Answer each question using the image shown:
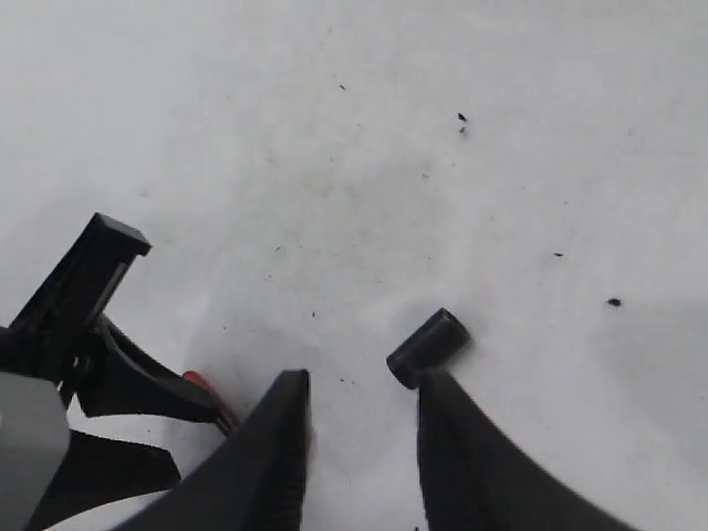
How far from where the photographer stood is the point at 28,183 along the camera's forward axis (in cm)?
38.3

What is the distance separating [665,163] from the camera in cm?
21.4

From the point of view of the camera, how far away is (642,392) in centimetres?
20.0

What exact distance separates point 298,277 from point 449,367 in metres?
0.089

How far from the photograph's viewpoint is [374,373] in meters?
0.245

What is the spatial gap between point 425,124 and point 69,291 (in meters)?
0.168

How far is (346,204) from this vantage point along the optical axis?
0.887 ft

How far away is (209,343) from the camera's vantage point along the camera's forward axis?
28.7 centimetres

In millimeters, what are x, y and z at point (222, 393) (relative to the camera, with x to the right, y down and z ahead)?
(-70, 78, 277)

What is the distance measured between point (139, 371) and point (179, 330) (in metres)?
0.080

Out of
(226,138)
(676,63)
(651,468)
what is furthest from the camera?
(226,138)

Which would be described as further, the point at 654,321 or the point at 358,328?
the point at 358,328

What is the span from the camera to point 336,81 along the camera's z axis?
0.290 metres

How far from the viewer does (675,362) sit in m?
0.197

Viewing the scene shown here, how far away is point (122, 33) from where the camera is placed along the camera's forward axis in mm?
376

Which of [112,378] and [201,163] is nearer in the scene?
[112,378]

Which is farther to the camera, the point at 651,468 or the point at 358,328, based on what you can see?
the point at 358,328

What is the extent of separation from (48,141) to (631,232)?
375mm

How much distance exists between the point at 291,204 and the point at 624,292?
0.531 ft

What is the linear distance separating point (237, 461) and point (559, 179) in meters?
0.193

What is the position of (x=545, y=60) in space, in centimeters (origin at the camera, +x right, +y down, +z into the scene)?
(8.3, -8.1, 24.4)

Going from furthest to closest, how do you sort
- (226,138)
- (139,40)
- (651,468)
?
(139,40) → (226,138) → (651,468)

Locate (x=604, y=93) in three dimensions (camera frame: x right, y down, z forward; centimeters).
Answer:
(10.3, -6.2, 23.0)
